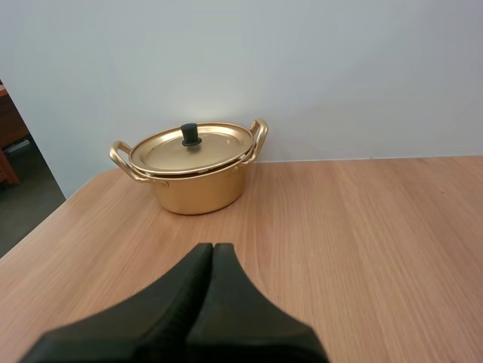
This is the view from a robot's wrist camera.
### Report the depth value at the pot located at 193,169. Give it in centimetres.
34.0 centimetres

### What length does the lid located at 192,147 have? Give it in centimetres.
16.4 centimetres

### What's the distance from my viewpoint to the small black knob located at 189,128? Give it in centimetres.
38.8 centimetres

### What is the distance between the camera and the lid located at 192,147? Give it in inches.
15.6 inches

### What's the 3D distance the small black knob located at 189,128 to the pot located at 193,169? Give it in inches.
2.9 inches

